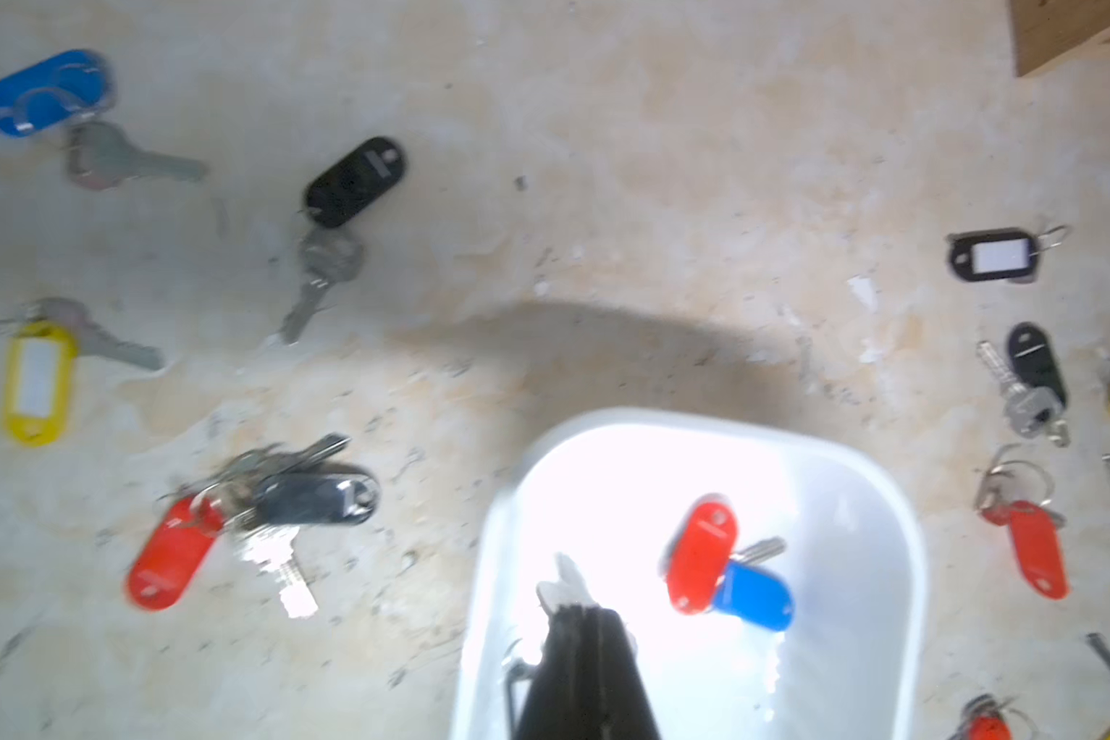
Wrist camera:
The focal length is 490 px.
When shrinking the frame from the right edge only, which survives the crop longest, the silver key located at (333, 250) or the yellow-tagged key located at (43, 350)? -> The yellow-tagged key.
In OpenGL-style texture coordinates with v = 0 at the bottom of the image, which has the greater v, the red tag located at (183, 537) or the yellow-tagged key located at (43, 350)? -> The yellow-tagged key.
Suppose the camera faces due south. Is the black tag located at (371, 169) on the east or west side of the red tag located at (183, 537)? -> West.
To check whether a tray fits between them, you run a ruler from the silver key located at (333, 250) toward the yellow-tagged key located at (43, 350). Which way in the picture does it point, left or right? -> Left.
